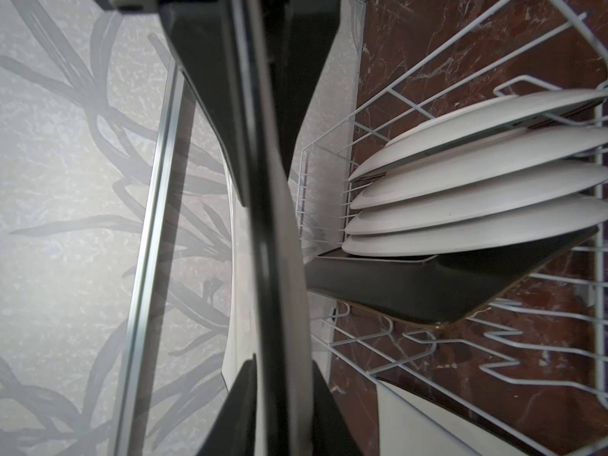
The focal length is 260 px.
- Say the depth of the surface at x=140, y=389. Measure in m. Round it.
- About 0.44 meters
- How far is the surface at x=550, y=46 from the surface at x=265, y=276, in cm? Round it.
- About 40 centimeters
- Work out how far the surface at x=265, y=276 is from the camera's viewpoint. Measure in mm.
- About 65 millimeters
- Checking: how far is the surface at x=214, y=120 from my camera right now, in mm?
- About 93 millimeters
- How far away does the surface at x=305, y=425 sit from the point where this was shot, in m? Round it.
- About 0.07 meters
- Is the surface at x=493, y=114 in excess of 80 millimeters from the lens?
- Yes
